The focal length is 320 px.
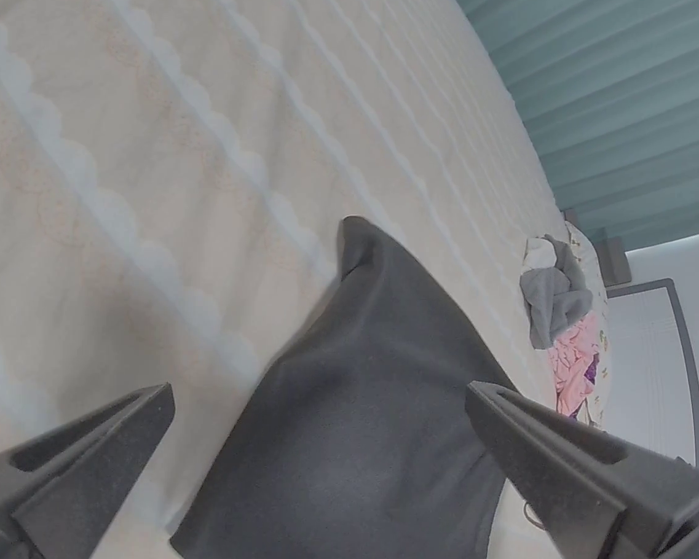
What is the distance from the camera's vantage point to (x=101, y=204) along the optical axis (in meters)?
0.109

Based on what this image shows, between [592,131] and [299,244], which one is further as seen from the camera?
[592,131]

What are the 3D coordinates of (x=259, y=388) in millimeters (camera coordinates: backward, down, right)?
(-151, 54, -43)

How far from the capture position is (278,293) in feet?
0.567

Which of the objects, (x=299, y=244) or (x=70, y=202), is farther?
(x=299, y=244)

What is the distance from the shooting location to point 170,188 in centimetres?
13.4

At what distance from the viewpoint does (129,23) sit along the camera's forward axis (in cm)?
11.6

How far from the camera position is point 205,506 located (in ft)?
0.381

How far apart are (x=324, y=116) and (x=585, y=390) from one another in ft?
2.623

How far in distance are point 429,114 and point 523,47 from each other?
129.0cm

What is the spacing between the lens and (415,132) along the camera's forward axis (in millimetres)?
327

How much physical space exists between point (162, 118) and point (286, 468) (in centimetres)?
18.5

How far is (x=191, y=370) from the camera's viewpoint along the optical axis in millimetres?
131

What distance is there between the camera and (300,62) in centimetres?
21.2

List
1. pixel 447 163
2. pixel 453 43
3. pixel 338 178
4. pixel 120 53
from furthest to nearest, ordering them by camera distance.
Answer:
pixel 453 43
pixel 447 163
pixel 338 178
pixel 120 53

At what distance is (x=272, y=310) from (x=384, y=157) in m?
0.178

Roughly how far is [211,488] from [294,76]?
0.259m

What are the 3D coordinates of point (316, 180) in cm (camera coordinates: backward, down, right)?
(-20.7, -6.6, -2.2)

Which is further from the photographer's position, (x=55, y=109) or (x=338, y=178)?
(x=338, y=178)

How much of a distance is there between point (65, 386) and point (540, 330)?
0.595m

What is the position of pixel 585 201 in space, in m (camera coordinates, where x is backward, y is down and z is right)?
(-1.502, -0.388, 1.301)

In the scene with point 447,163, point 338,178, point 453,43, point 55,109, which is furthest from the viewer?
point 453,43

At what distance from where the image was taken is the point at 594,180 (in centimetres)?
139.4
